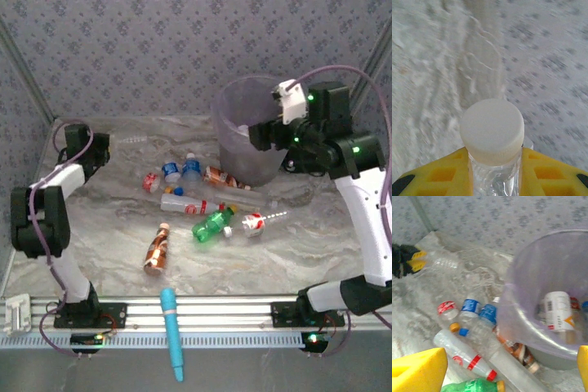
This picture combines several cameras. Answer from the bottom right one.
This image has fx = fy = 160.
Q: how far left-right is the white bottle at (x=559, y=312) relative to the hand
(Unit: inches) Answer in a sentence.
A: Lining my fingers up with the white bottle at (x=559, y=312) takes a sideways move of 4.8 inches to the right.
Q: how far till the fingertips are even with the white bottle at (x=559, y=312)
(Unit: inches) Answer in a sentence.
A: Ignoring sideways offset, the white bottle at (x=559, y=312) is ahead of the fingertips along the gripper's axis by 10.6 inches.
